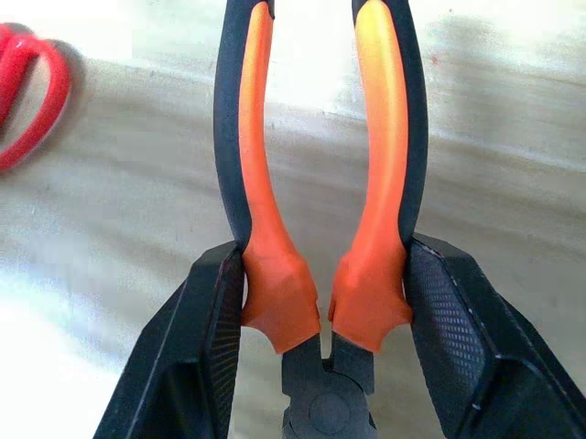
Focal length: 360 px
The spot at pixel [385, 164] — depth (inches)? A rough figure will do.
Approx. 3 in
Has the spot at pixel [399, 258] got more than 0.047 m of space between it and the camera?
Yep
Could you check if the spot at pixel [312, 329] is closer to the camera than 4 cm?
Nope
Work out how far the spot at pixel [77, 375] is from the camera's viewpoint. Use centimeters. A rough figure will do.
Approx. 15 cm
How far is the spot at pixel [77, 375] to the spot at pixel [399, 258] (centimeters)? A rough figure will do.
Approx. 14 cm
